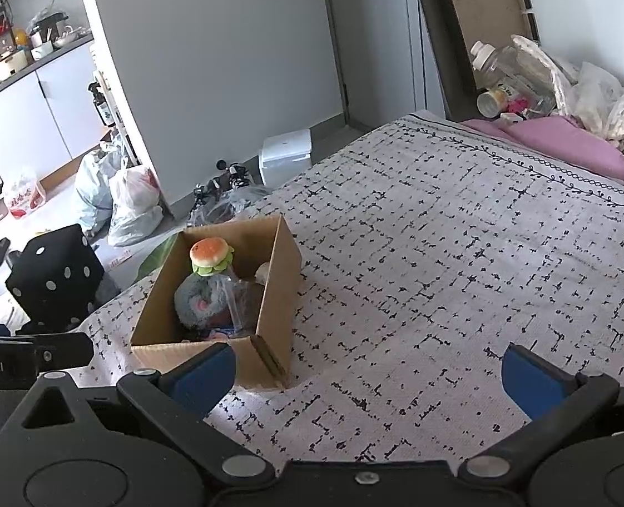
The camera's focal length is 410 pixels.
Quick check: how far is the hamburger plush at pixel <211, 256> from the box at pixel <267, 326>? Round it. Answer in a sentence. They're about 12 centimeters apart.
How far into the scene is the box at pixel <267, 326>, counting from the camera? Round it. Tell me briefly. 40 centimeters or so.
Now determine: point <275, 165> or the hamburger plush at pixel <211, 256>, which is farther from the camera? Tell me briefly. Probably point <275, 165>.
